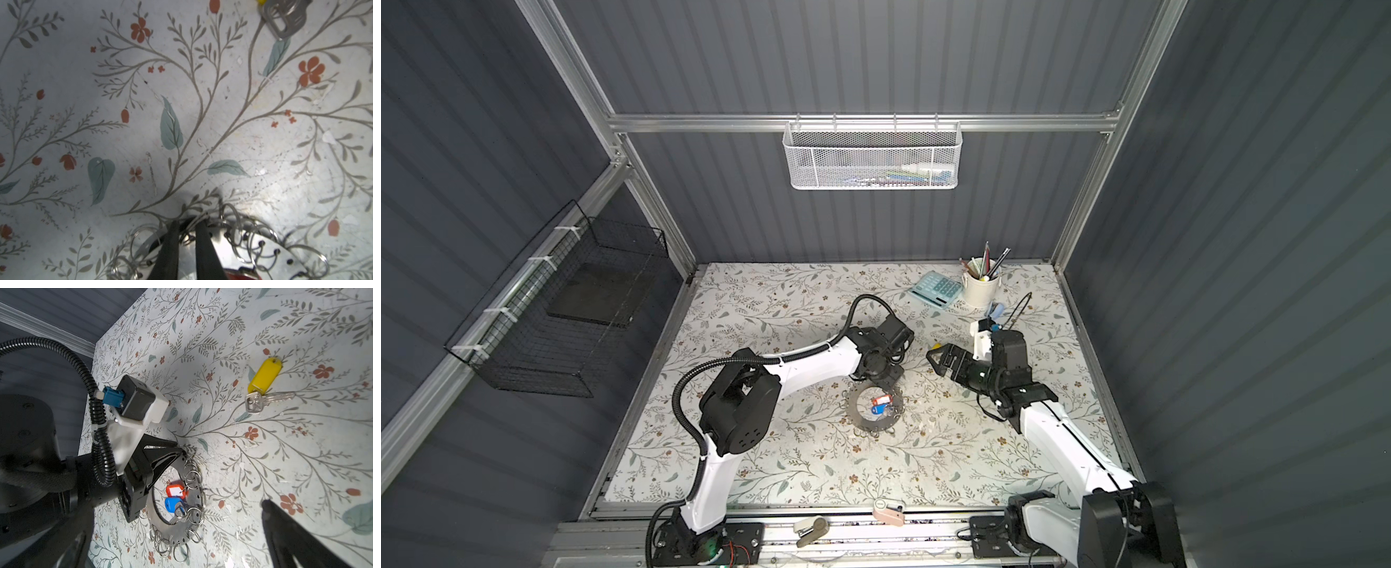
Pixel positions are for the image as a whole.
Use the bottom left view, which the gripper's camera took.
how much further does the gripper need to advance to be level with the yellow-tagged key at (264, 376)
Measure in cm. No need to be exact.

About 14 centimeters.

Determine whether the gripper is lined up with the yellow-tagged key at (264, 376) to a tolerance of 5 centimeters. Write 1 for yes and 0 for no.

0

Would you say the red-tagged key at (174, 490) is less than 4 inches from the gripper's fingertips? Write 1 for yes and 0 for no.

0

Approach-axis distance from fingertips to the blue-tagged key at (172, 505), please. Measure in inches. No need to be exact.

About 5 inches along the axis.

